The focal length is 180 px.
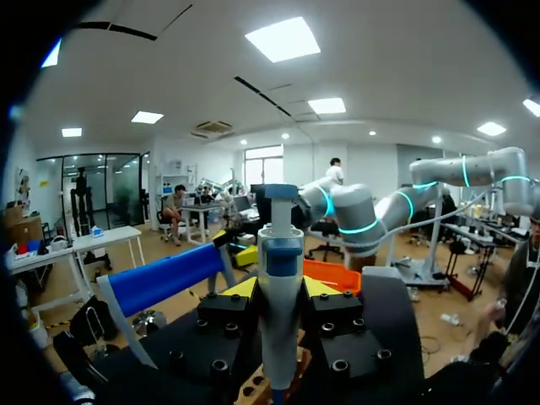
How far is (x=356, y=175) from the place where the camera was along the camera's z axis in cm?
487.0

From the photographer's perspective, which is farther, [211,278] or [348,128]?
[348,128]

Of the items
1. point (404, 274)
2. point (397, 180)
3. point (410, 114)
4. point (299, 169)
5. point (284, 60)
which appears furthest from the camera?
point (299, 169)

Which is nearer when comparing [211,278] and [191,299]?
[211,278]

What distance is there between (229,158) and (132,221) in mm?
4037

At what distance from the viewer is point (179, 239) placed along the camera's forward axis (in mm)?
3449

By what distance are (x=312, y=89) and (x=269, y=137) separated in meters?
2.756

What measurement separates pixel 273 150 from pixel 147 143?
4081 millimetres

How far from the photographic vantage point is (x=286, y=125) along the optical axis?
3.901 meters

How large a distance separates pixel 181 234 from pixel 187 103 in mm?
2892

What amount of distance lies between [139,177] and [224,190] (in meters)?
3.894

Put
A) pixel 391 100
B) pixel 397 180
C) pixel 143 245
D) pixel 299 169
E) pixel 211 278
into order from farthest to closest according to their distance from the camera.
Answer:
pixel 299 169
pixel 397 180
pixel 143 245
pixel 391 100
pixel 211 278

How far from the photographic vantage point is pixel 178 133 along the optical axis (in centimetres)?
391.9

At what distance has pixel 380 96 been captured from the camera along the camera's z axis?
2.110 meters

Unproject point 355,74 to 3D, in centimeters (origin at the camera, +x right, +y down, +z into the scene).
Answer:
(100.4, -178.9, 167.3)

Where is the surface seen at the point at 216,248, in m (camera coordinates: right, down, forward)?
(-0.143, 0.085, 0.388)

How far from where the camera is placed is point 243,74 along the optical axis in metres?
1.817

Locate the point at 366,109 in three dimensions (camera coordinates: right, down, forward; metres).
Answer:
(1.665, -1.938, 2.701)

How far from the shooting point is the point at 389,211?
41.1 cm

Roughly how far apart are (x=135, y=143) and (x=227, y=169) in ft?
11.157

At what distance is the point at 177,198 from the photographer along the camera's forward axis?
10.859ft

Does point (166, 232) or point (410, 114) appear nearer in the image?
point (410, 114)

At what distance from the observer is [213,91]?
217.0cm
